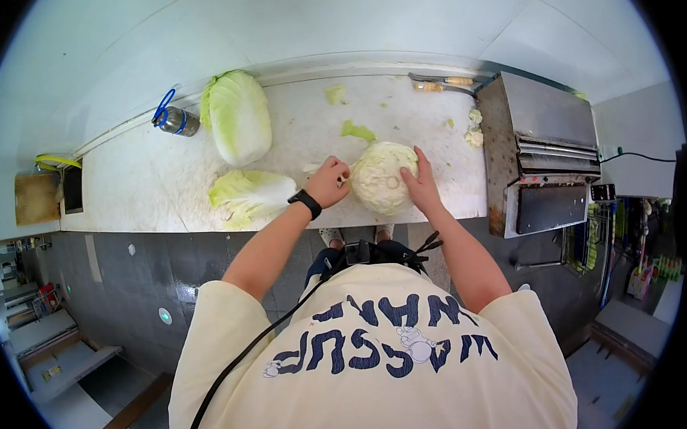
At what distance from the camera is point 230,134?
1.586ft

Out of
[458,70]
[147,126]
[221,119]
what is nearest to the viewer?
[221,119]

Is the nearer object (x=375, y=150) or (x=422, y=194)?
(x=422, y=194)

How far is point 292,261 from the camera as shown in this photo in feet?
4.98

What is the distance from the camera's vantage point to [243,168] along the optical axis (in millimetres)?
613

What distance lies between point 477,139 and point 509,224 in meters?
0.26

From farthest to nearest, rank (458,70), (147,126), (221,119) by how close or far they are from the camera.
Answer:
(147,126) → (458,70) → (221,119)

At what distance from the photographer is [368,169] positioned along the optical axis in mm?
521

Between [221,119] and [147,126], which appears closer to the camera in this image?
[221,119]

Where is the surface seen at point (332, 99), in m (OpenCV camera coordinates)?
(-0.028, -0.315, 0.594)

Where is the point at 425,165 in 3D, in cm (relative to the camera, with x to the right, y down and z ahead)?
(18.8, -11.0, 50.7)

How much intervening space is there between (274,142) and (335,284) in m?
0.43

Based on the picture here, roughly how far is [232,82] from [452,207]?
0.67 metres

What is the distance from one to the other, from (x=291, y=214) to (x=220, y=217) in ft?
1.12

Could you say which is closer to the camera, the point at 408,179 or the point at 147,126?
the point at 408,179

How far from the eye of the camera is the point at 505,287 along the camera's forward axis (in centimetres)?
30.8

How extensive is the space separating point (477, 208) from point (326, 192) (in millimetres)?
451

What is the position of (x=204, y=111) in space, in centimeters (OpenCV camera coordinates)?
(-35.9, -26.5, 49.3)

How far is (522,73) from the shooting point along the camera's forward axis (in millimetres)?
477

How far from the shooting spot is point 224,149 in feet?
1.63

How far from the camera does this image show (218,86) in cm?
47.0

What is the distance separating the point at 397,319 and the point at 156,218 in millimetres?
848

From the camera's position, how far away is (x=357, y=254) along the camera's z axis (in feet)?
1.62
